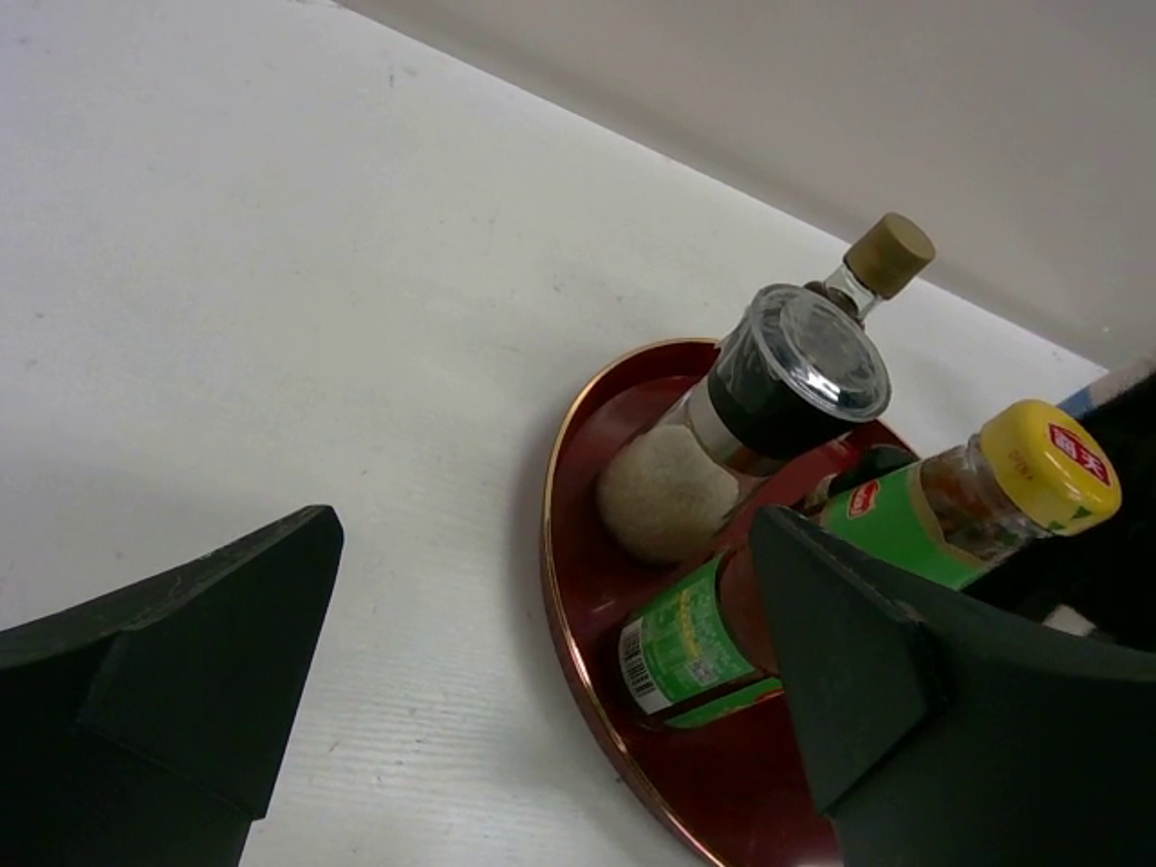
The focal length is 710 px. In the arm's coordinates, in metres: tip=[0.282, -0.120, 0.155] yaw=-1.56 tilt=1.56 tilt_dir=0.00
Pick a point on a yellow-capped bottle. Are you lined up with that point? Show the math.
Yellow-capped bottle: at (949, 515)
Spot straight below the gripper: (371, 716)
Gap right in the picture ≈ 0.099 m
Gap up in the picture ≈ 0.014 m
Picture right, in the arm's axes = (cos(yaw), sin(yaw)) = (cos(-1.56), sin(-1.56)) = (0.011, -1.000)
Picture up, in the arm's axes = (-sin(yaw), cos(yaw)) = (1.000, 0.011)
Move = gap right * picture right + gap up * picture up = 0.099 * (0.011, -1.000) + 0.014 * (1.000, 0.011) = (0.015, -0.099) m
New position = tip + move = (0.282, -0.120) + (0.015, -0.099) = (0.297, -0.219) m
Length of the move = sqrt(0.015^2 + (-0.099)^2) = 0.100 m
Lined up (within 0.02 m)? 0.100 >= 0.02, so no
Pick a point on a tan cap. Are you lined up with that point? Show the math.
Tan cap: at (885, 261)
Spot straight below the gripper: (371, 716)
Gap right in the picture ≈ 0.152 m
Gap up in the picture ≈ 0.165 m
Picture right, in the arm's axes = (cos(yaw), sin(yaw)) = (cos(-1.56), sin(-1.56)) = (0.011, -1.000)
Picture up, in the arm's axes = (-sin(yaw), cos(yaw)) = (1.000, 0.011)
Move = gap right * picture right + gap up * picture up = 0.152 * (0.011, -1.000) + 0.165 * (1.000, 0.011) = (0.167, -0.150) m
New position = tip + move = (0.282, -0.120) + (0.167, -0.150) = (0.449, -0.270) m
Length of the move = sqrt(0.167^2 + (-0.150)^2) = 0.224 m
Lined up (within 0.02 m)? 0.224 >= 0.02, so no
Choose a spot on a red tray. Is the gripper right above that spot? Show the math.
Red tray: at (725, 784)
Spot straight below the gripper: (371, 716)
Gap right in the picture ≈ 0.149 m
Gap up in the picture ≈ -0.010 m
Picture right, in the arm's axes = (cos(yaw), sin(yaw)) = (cos(-1.56), sin(-1.56)) = (0.011, -1.000)
Picture up, in the arm's axes = (-sin(yaw), cos(yaw)) = (1.000, 0.011)
Move = gap right * picture right + gap up * picture up = 0.149 * (0.011, -1.000) + (-0.010) * (1.000, 0.011) = (-0.008, -0.149) m
New position = tip + move = (0.282, -0.120) + (-0.008, -0.149) = (0.274, -0.269) m
Length of the move = sqrt((-0.008)^2 + (-0.149)^2) = 0.149 m
Lined up (within 0.02 m)? 0.149 >= 0.02, so no
